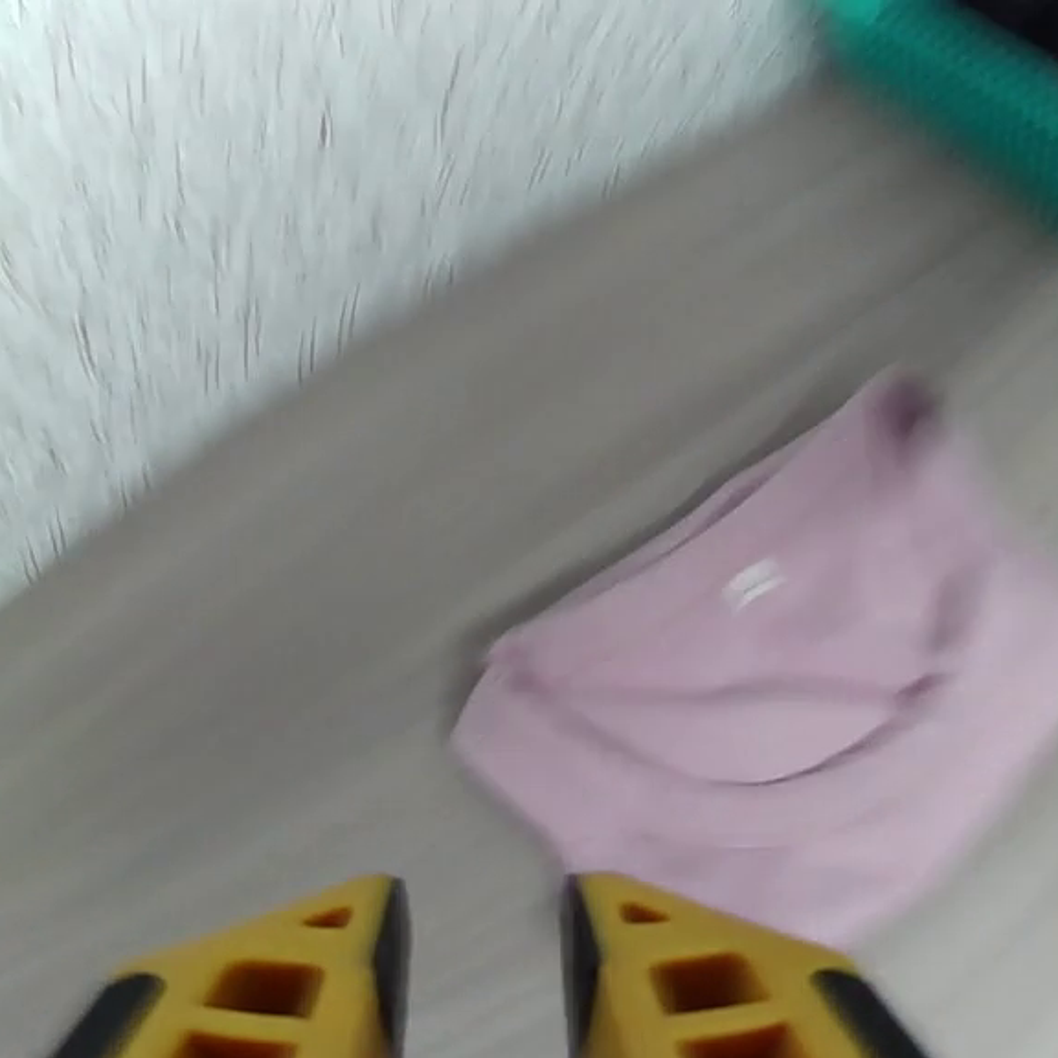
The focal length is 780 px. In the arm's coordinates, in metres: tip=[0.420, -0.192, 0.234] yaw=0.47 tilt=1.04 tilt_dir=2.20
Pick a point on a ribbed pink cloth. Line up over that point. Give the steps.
Ribbed pink cloth: pixel (779, 715)
Where the gripper would land: (609, 936)
Offset right in the image: about 0.077 m
Offset up in the image: about 0.085 m
Image right, in the arm's axes = (cos(yaw), sin(yaw)) = (cos(0.47), sin(0.47)) = (0.892, 0.453)
Image up, in the arm's axes = (-sin(yaw), cos(yaw)) = (-0.453, 0.892)
Move = offset right * image right + offset up * image up = 0.077 * (0.892, 0.453) + 0.085 * (-0.453, 0.892) = (0.030, 0.111) m
New position = tip + move = (0.420, -0.192) + (0.030, 0.111) = (0.450, -0.081) m
Length of the move = sqrt(0.030^2 + 0.111^2) = 0.115 m
Lined up before moving (within 0.02 m)? 0.115 >= 0.02, so no
